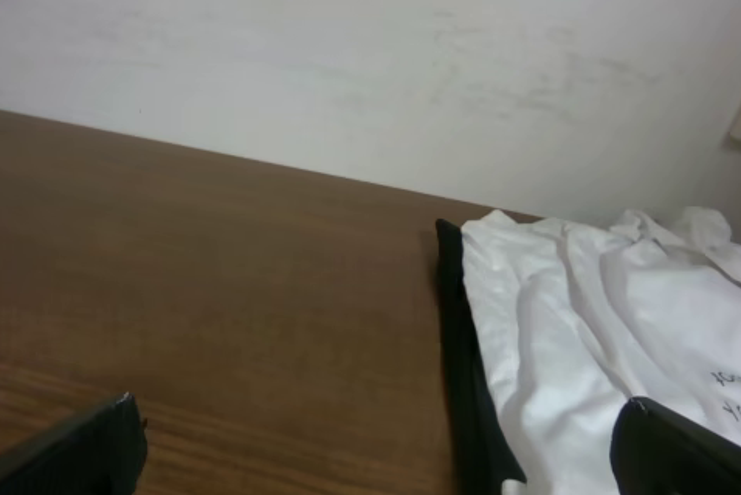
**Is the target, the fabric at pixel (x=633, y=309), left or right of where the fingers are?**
Right.

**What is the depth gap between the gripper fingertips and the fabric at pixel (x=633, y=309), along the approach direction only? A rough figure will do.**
Roughly 265 mm.

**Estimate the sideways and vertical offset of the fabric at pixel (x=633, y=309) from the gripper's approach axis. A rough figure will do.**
199 mm right, then 146 mm down.

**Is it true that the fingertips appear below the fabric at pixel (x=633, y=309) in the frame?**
Yes.

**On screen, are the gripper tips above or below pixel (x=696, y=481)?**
Above.

